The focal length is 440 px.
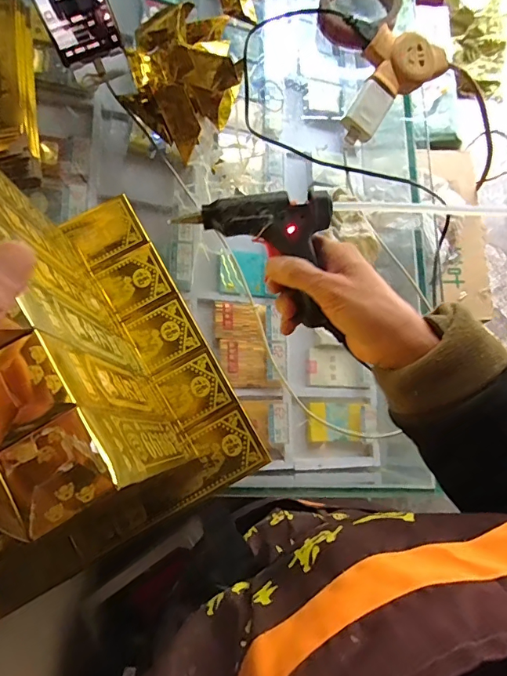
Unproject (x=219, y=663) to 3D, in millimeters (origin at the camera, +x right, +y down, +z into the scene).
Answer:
(-21, 197, 265)

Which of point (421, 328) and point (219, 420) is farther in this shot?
point (219, 420)

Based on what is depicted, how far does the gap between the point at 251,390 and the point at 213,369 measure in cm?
18.1

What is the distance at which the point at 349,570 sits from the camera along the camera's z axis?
0.760 feet

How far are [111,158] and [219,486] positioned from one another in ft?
1.56

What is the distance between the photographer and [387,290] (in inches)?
12.47

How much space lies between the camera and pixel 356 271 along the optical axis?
0.32 m

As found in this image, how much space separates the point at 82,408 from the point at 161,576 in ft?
3.45

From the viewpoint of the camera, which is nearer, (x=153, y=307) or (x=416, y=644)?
(x=416, y=644)

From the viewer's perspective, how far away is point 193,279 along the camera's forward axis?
611 millimetres

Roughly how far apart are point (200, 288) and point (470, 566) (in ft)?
1.55

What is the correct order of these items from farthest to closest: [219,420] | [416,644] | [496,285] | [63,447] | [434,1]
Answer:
1. [496,285]
2. [434,1]
3. [219,420]
4. [63,447]
5. [416,644]

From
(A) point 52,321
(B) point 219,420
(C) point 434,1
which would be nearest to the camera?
(A) point 52,321

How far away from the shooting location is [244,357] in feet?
2.02

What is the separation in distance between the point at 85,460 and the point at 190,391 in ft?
0.79

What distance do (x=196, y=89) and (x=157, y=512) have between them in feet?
1.53

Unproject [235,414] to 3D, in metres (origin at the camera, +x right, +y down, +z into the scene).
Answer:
(-0.018, 0.075, 0.429)

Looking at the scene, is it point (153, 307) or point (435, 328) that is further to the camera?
point (153, 307)

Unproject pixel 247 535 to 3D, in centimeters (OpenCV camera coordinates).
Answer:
(-0.6, 18.0, 40.0)

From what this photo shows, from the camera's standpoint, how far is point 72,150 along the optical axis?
578 millimetres

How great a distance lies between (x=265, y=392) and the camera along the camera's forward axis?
2.017ft

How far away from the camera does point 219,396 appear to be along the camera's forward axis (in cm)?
43.3

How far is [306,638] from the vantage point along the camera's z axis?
199 millimetres
